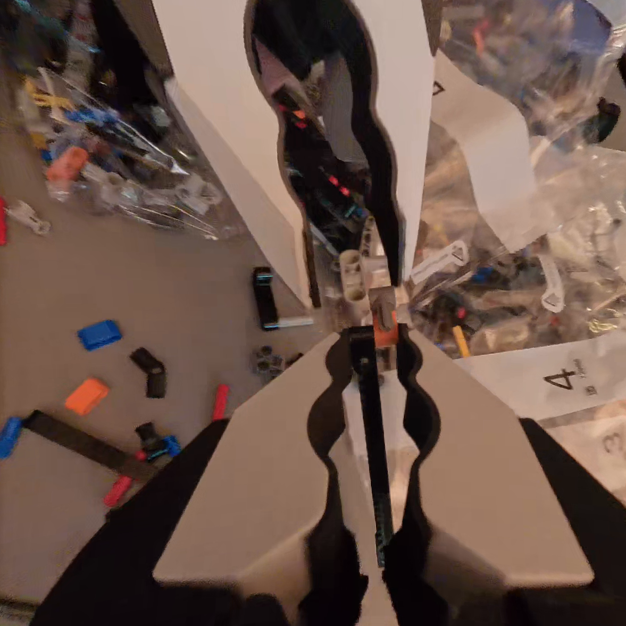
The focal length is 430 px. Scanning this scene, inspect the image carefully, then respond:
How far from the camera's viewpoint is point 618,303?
0.231 m

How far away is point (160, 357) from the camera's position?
0.211m

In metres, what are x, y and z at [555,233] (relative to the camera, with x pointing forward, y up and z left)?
(0.255, 0.046, -0.151)

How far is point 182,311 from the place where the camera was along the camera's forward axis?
22.3 cm

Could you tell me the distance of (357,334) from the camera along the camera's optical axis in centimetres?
13.4

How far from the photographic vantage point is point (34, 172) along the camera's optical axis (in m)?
0.238

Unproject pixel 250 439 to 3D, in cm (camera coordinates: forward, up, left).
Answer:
(8.8, -2.7, 1.2)

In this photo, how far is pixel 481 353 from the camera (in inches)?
8.79

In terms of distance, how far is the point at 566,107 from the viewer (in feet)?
0.823

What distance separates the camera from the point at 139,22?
115mm

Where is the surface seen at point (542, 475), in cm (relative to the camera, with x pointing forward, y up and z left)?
(7.1, -3.1, -4.3)

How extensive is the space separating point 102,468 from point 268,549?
0.148 m

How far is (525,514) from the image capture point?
0.064 m
